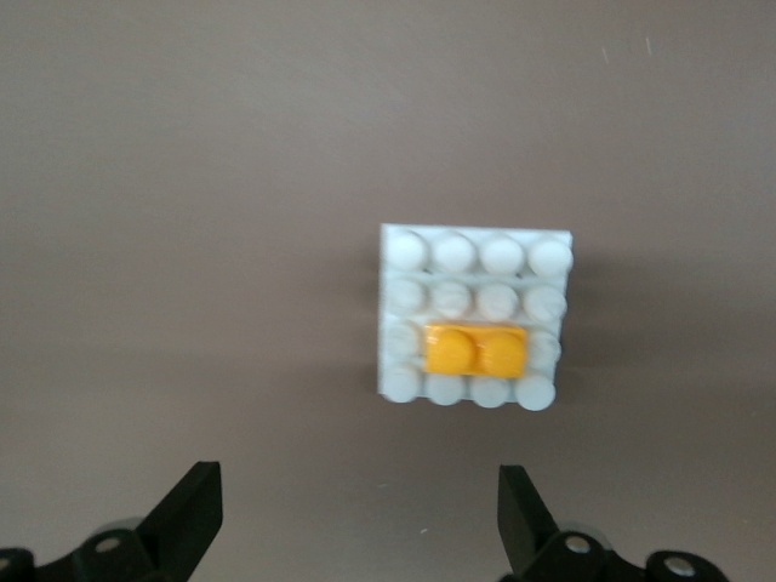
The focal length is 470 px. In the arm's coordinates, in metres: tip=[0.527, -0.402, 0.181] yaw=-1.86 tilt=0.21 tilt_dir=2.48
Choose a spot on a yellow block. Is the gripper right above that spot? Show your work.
Yellow block: pixel (474, 352)
Spot straight below the gripper: (395, 317)
Gap right in the image ≈ 0.053 m
Gap up in the image ≈ -0.012 m
Image right, in the arm's axes = (cos(yaw), sin(yaw)) = (cos(-1.86), sin(-1.86)) = (-0.285, -0.958)
Image up, in the arm's axes = (-sin(yaw), cos(yaw)) = (0.958, -0.285)
Move = gap right × image right + gap up × image up = 0.053 × (-0.285, -0.958) + (-0.012) × (0.958, -0.285) = (-0.027, -0.047) m
Goal = tip + move = (0.527, -0.402) + (-0.027, -0.047) = (0.500, -0.449) m
Distance to move = √((-0.027)² + (-0.047)²) = 0.054 m
Lined up (within 0.02 m)? 0.054 ≥ 0.02, so no
